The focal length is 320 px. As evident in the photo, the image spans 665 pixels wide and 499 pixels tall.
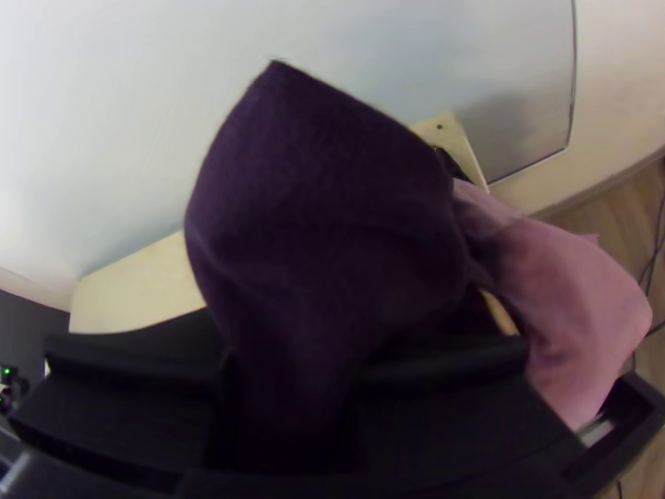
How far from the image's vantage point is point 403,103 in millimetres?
429

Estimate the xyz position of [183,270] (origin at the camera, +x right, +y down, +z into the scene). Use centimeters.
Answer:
(-26.3, 4.2, 52.1)

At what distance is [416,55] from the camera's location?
354 mm

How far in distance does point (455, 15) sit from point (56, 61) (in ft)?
1.729

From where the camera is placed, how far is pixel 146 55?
0.931 ft

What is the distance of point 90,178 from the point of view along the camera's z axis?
457 mm

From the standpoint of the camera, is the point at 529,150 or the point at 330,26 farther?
the point at 529,150

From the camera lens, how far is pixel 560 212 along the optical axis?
2.945 feet

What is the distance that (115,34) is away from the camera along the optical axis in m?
0.243

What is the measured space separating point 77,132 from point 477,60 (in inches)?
24.66

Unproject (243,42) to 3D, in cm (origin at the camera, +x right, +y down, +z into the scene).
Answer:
(-9.9, -24.3, 30.4)

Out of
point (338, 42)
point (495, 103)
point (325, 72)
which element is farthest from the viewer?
point (495, 103)

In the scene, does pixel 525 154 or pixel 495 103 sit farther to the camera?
pixel 525 154

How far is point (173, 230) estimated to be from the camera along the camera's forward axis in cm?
66.2

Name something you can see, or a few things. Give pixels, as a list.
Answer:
- dark cloth [325,204]

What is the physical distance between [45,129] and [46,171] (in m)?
0.123

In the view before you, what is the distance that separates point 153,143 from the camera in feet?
1.382

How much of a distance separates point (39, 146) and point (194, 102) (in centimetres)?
31.7
